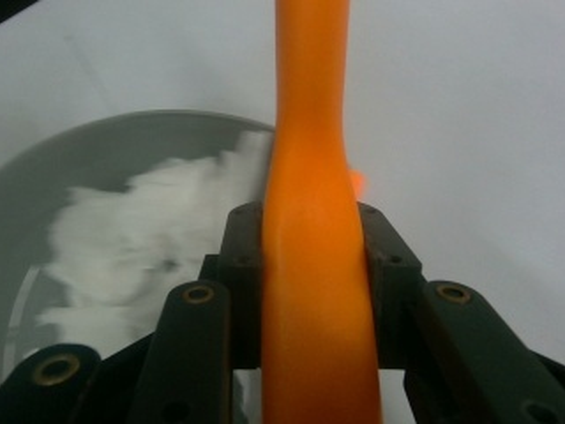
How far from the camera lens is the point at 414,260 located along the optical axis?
7.7 cm

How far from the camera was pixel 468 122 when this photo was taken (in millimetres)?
167

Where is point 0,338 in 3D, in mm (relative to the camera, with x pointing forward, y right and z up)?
(162, -124, -55)

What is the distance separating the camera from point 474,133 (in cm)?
16.5

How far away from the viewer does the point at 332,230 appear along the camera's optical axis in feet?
0.279

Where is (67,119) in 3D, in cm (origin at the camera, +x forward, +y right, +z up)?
(20.6, -11.9, 5.1)

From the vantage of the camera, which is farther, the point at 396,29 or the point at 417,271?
the point at 396,29

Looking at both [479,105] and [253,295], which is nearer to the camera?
[253,295]

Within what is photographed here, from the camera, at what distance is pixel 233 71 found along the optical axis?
0.656ft

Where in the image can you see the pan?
(0, 219)

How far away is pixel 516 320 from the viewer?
135 millimetres

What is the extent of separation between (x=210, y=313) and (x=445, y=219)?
11.6 cm

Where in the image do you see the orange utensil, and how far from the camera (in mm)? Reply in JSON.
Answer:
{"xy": [311, 292], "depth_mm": 76}

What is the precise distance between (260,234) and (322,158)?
25 millimetres

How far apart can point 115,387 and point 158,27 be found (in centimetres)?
21.7

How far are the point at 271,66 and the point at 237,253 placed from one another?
0.472ft

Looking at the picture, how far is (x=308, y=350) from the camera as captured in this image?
7.0 cm

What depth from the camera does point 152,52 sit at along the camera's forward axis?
216mm

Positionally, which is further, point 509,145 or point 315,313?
point 509,145
